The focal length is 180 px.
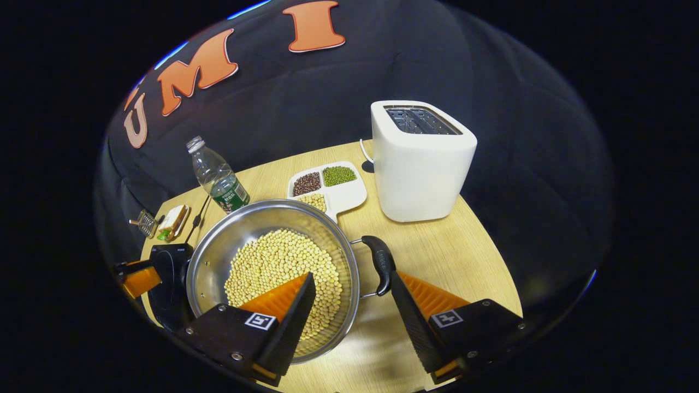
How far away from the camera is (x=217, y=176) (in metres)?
0.219

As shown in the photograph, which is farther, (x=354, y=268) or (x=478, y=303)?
(x=354, y=268)

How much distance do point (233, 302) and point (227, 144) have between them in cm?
56.9

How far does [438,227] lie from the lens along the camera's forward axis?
26.1 cm

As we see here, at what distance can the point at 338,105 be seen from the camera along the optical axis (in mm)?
483

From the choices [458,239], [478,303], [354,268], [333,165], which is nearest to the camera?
[478,303]

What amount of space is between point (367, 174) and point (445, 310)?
35.2 cm

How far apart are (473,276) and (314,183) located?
36.5cm

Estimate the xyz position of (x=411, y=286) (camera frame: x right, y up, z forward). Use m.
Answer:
(0.045, -0.073, 0.110)

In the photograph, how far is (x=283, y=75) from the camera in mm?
364

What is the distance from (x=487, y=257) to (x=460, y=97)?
2.047 ft

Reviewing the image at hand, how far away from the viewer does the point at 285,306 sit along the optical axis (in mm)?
86

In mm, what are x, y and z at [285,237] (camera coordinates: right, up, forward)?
(-108, -68, 268)

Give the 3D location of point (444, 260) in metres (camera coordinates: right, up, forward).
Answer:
(0.137, -0.099, 0.217)

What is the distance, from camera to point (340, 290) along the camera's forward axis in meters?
0.195

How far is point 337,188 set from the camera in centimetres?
35.2

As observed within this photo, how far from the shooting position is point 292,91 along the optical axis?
0.417m

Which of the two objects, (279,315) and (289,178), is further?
(289,178)

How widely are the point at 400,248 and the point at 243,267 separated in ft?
0.855

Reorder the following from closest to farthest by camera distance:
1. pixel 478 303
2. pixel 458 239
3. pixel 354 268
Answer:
1. pixel 478 303
2. pixel 354 268
3. pixel 458 239

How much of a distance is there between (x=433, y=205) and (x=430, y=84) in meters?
0.534

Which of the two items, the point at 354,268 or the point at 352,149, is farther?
the point at 352,149

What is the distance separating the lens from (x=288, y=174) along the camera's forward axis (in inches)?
17.95
